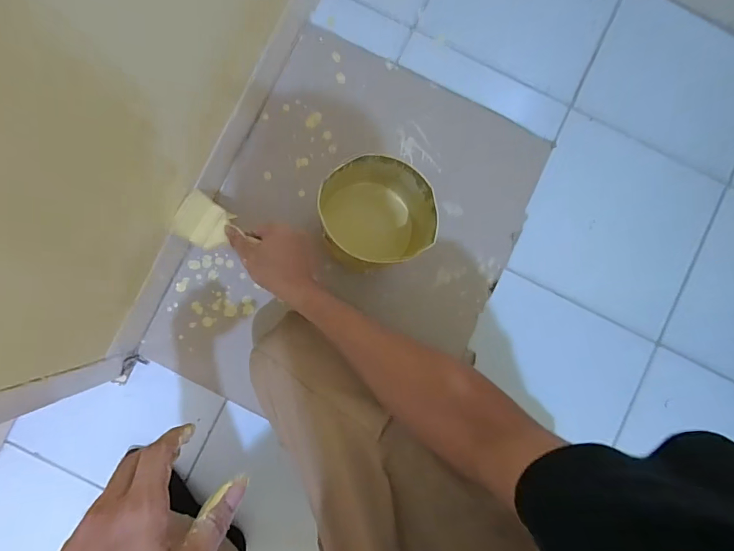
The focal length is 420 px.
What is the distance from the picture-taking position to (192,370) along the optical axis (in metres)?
0.647

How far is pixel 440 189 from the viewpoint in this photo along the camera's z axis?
2.357 feet

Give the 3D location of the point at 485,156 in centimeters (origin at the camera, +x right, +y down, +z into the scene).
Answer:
(19.4, -19.8, 71.1)

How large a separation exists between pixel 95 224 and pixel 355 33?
528 millimetres

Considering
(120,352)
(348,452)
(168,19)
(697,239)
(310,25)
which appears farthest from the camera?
(697,239)

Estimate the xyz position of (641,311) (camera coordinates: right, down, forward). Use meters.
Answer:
(0.492, 0.066, 0.796)

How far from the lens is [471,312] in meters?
0.711

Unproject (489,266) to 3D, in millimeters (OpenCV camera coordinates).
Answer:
(201, -15, 713)

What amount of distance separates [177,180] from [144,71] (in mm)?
129

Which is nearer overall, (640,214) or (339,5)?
(339,5)

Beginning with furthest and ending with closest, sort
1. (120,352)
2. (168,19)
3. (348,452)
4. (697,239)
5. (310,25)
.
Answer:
(697,239) → (310,25) → (120,352) → (168,19) → (348,452)

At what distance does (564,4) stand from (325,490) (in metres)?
0.901

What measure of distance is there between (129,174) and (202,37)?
19.8 centimetres

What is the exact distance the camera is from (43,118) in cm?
39.3

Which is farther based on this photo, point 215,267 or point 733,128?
point 733,128

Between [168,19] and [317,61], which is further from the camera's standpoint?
[317,61]

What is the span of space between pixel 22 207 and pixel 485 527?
53.8 centimetres

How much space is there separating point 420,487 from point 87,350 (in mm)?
411

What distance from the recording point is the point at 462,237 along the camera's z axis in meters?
0.715

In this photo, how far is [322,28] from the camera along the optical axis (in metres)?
0.700

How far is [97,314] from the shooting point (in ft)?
1.535

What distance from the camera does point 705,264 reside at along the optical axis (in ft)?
2.524

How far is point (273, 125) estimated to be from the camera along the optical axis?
68.4cm
